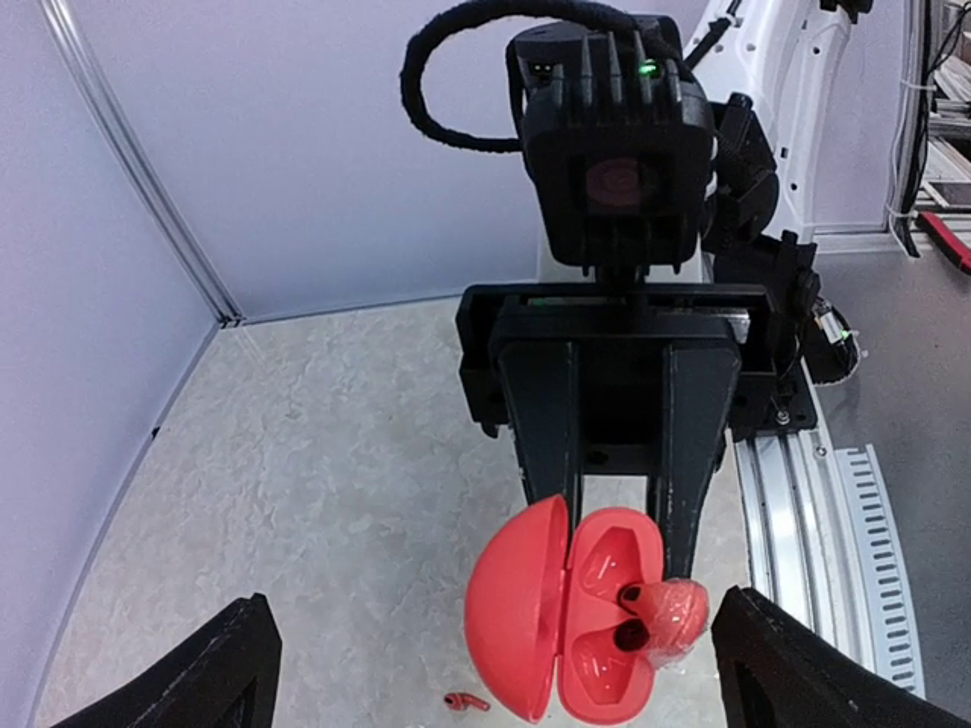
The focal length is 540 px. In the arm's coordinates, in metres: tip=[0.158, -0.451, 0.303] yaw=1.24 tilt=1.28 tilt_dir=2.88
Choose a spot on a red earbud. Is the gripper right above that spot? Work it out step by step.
Red earbud: at (668, 619)
Going straight down, the gripper lands at: (493, 629)
Gap right in the image: about 0.033 m
Gap up in the image: about -0.003 m
Image right, in the arm's axes = (cos(yaw), sin(yaw)) = (cos(1.24), sin(1.24)) = (0.325, 0.946)
Image up, in the arm's axes = (-sin(yaw), cos(yaw)) = (-0.946, 0.325)
Move = gap right * image right + gap up * image up = 0.033 * (0.325, 0.946) + (-0.003) * (-0.946, 0.325) = (0.014, 0.030) m
Target = tip + move = (0.158, -0.451) + (0.014, 0.030) = (0.172, -0.421) m
Distance to move = sqrt(0.014^2 + 0.030^2) = 0.033 m
Lined up (within 0.02 m)? 0.033 >= 0.02, so no
